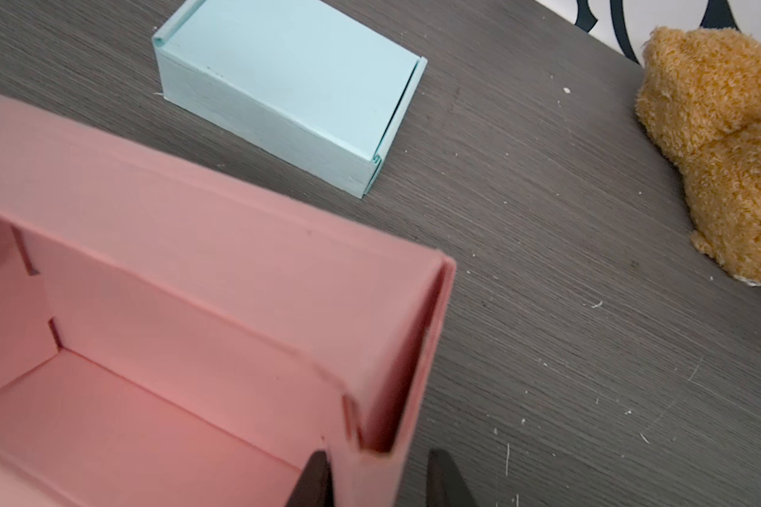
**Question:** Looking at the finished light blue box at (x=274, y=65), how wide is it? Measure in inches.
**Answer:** 6.0 inches

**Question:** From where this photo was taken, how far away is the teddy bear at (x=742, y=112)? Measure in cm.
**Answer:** 32.3 centimetres

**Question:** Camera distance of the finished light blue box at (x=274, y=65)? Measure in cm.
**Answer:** 25.8 centimetres

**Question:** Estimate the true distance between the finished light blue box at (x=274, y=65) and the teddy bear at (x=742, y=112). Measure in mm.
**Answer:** 364 millimetres

